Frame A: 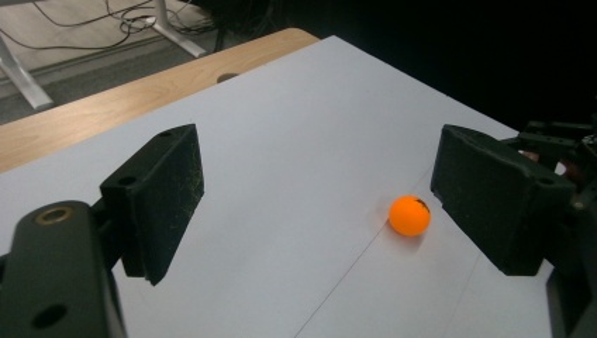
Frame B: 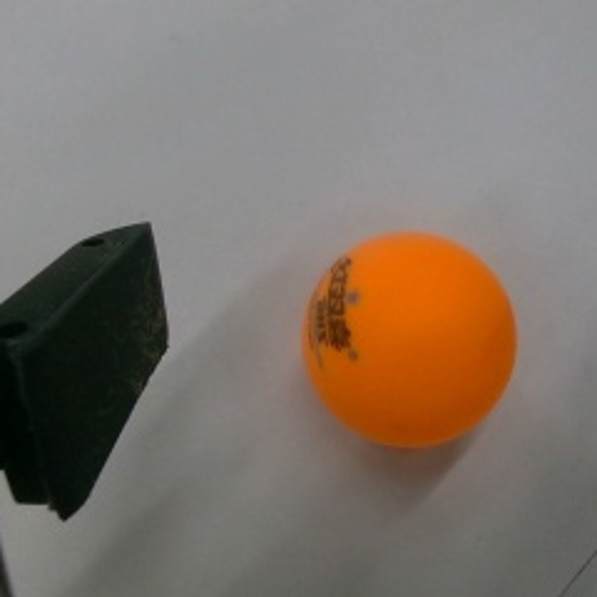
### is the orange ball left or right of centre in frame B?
Right.

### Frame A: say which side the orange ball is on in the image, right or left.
Right.

